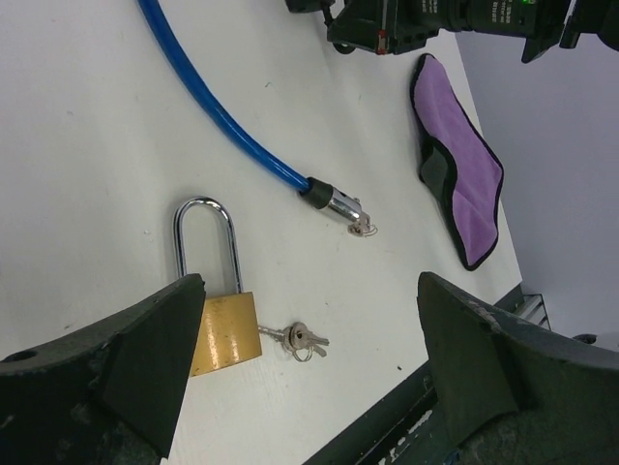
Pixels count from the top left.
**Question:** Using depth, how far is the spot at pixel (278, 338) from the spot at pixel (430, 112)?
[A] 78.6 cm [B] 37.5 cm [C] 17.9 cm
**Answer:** B

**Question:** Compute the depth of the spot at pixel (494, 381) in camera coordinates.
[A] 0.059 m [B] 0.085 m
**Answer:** B

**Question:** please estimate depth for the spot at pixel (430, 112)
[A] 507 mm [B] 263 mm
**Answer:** A

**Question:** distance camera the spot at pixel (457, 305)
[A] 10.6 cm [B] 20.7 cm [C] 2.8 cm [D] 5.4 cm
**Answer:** A

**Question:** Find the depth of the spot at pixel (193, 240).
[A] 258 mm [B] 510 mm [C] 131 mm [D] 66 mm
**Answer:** A

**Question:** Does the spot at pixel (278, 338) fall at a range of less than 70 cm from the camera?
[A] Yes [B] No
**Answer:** A

